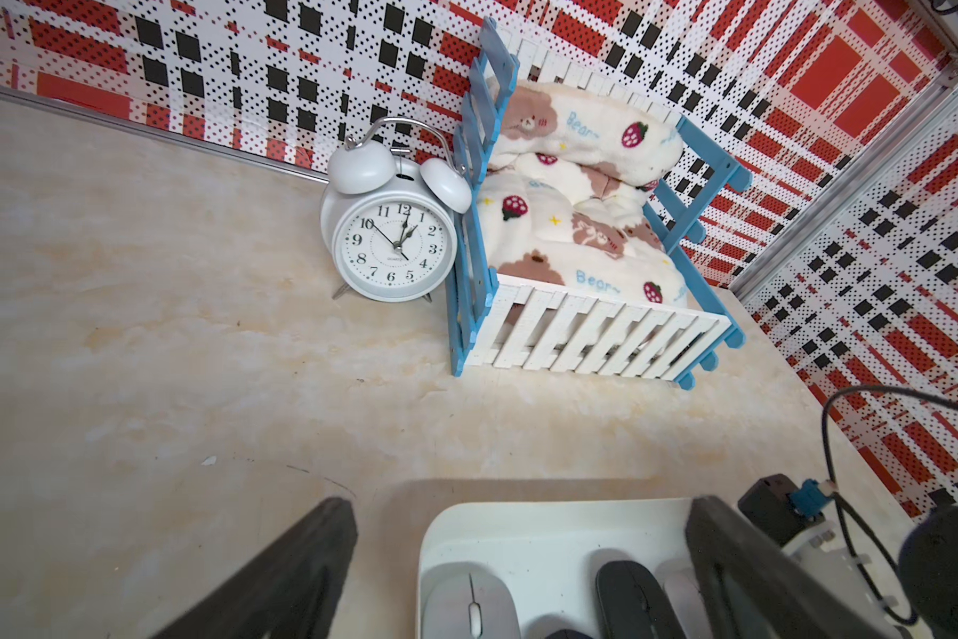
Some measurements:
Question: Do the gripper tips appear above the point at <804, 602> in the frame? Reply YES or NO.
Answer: YES.

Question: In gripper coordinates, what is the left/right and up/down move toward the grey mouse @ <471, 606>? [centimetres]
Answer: The alignment correction needed for the grey mouse @ <471, 606> in gripper coordinates is 2.6 cm to the left and 14.9 cm down.

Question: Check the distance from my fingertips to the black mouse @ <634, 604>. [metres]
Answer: I'd put it at 0.215 m.

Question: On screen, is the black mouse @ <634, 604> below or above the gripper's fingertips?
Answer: In the photo, the black mouse @ <634, 604> is below the gripper's fingertips.

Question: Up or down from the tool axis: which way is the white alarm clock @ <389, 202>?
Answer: Move the gripper up.

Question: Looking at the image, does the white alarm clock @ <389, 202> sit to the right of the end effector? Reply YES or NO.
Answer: NO

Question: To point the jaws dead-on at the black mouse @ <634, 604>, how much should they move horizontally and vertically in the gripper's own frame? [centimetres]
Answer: You'd move 8.1 cm to the right and 18.6 cm down.

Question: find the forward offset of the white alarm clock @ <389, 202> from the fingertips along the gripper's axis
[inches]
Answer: 9.2 in in the pointing direction.

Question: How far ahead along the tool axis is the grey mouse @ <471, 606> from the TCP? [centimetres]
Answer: Something like 5.3 cm.

